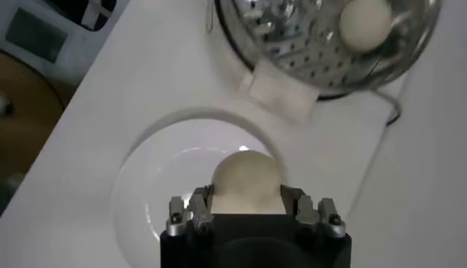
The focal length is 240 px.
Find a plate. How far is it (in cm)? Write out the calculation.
Position in the image: (169, 167)
Opposite edges: (116, 238), (230, 124)
Apparent size = sqrt((230 - 116)**2 + (238 - 124)**2) = 161 px
True size ~ 28.2 cm
Depth = focal length * true size / apparent size = 240 * 28.2 / 161 = 42.0 cm
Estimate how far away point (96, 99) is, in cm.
41.2
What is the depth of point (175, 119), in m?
0.442
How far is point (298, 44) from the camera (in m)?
0.345
